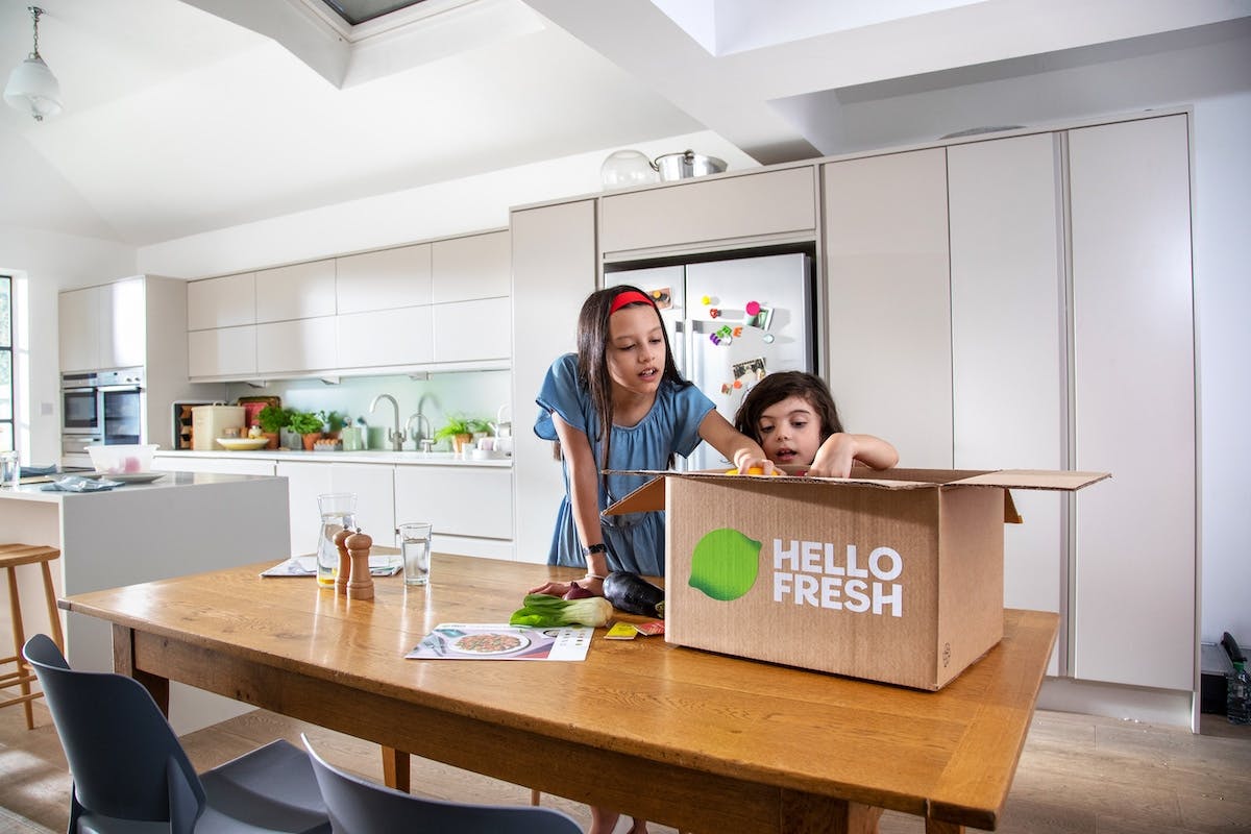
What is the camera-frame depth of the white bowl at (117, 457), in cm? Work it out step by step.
Edge pixels: (87, 450), (156, 450)
Real span parallel to the image plane ≈ 26.4 cm
Apparent span = 156 - 87 = 69 px
Focal length ≈ 810 px
Depth = focal length × real span / apparent span = 810 × 26.4 / 69 = 309.9 cm
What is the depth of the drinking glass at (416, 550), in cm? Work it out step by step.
Edge pixels: (414, 522), (414, 585)
Real span parallel to the image plane ≈ 12.5 cm
Apparent span = 585 - 522 = 63 px
Depth = focal length × real span / apparent span = 810 × 12.5 / 63 = 160.7 cm
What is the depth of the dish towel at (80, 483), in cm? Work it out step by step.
Edge pixels: (41, 485), (121, 484)
Real span parallel to the image plane ≈ 27.7 cm
Apparent span = √((121 - 41)² + (485 - 484)²) = 80 px
Depth = focal length × real span / apparent span = 810 × 27.7 / 80 = 280.5 cm
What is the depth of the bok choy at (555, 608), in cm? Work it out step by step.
Edge pixels: (513, 612), (614, 613)
Real span parallel to the image plane ≈ 16.2 cm
Apparent span = √((614 - 513)² + (613 - 612)²) = 101 px
Depth = focal length × real span / apparent span = 810 × 16.2 / 101 = 129.9 cm
